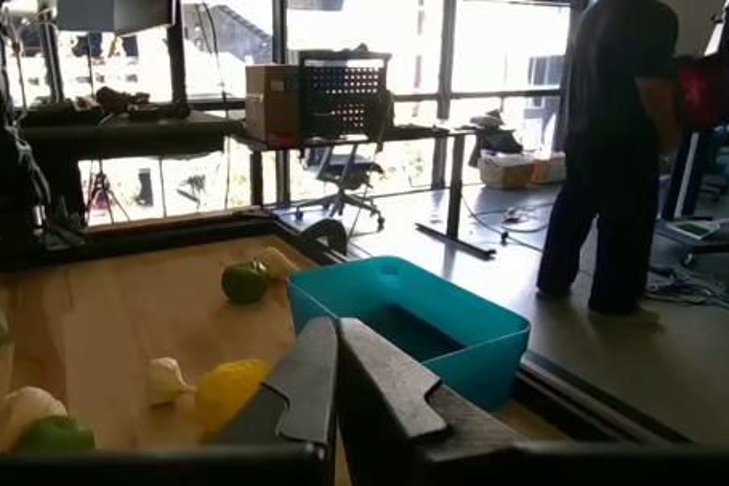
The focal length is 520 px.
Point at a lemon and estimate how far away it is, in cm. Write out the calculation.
Location: (228, 385)
Endpoints: (195, 419), (254, 360)
Size in pixels = sqrt((254 - 195)**2 + (419 - 360)**2) = 83 px
True size ~ 5.7 cm
Depth = focal length * true size / size in pixels = 520 * 5.7 / 83 = 35.7 cm
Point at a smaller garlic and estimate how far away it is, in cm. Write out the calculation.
Location: (167, 385)
Endpoints: (155, 360), (174, 399)
Size in pixels = sqrt((174 - 155)**2 + (399 - 360)**2) = 43 px
True size ~ 3.3 cm
Depth = focal length * true size / size in pixels = 520 * 3.3 / 43 = 39.9 cm
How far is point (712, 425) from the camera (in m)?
1.66
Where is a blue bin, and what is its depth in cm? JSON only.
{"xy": [388, 284], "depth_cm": 52.2}
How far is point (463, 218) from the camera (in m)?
3.85
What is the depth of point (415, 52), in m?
4.00
